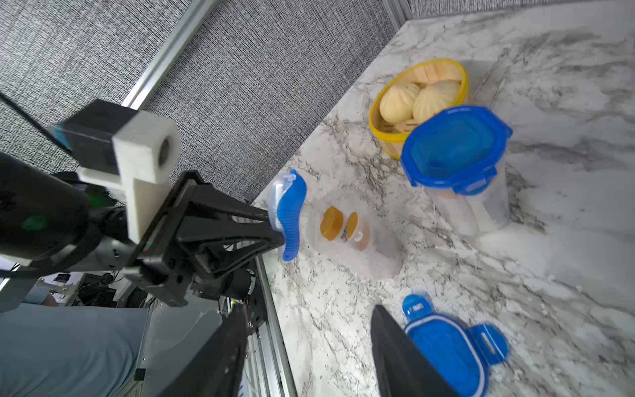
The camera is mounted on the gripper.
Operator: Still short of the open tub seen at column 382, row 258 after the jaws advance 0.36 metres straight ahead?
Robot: Nope
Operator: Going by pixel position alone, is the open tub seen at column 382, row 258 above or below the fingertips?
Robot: Above
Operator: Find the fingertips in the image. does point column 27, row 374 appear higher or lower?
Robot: Lower
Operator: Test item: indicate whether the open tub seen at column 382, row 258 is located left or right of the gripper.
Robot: right
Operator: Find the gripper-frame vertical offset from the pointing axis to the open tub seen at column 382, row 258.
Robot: Down 0.115 metres
